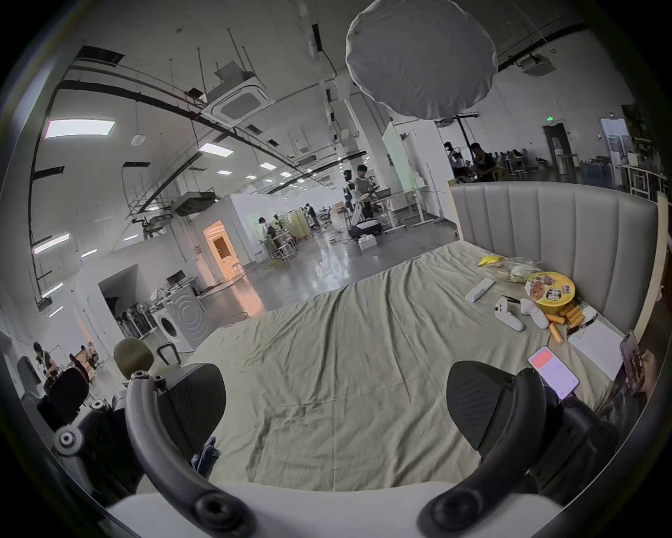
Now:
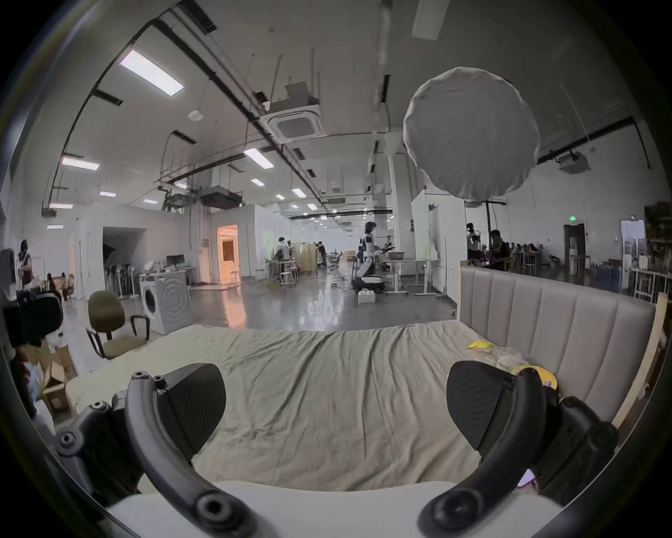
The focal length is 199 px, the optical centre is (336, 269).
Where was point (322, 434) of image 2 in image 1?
[364, 389]
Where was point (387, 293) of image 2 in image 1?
[386, 232]
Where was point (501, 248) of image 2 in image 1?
[485, 159]
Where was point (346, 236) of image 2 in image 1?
[329, 191]
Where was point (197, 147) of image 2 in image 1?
[153, 167]
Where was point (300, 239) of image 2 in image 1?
[286, 209]
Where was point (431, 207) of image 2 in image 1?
[403, 136]
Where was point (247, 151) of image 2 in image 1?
[202, 148]
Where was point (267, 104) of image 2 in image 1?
[203, 97]
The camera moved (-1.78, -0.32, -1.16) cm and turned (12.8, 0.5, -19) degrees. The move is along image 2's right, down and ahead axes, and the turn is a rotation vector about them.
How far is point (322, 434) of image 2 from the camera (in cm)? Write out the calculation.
Same point in image 1: (364, 389)
Lens distortion: too large to triangulate
Depth ≈ 41.7 cm
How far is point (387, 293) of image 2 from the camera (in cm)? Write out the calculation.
Same point in image 1: (386, 232)
Lens distortion: small
With the camera's turn undone = (386, 232) rotated by (-12.8, -0.5, 19) degrees = (386, 294)
Disparity in x = 386 − 387 = -1 px, too small to triangulate
Depth ≈ 409.0 cm
